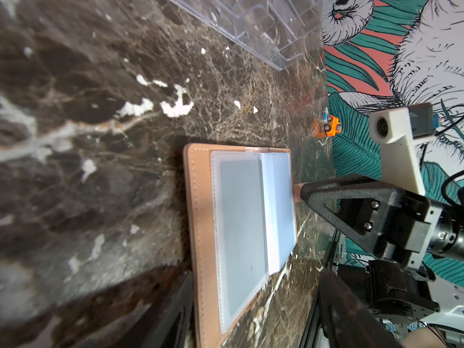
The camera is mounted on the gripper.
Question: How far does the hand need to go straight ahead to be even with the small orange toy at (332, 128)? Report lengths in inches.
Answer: 15.9 inches from the fingertips.

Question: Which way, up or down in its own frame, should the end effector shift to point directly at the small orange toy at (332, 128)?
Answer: Go down.

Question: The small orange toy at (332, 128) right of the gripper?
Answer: yes

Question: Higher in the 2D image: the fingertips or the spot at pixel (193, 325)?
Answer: The fingertips are higher in the 2D image.

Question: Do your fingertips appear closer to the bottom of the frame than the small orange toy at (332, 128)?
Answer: Yes.

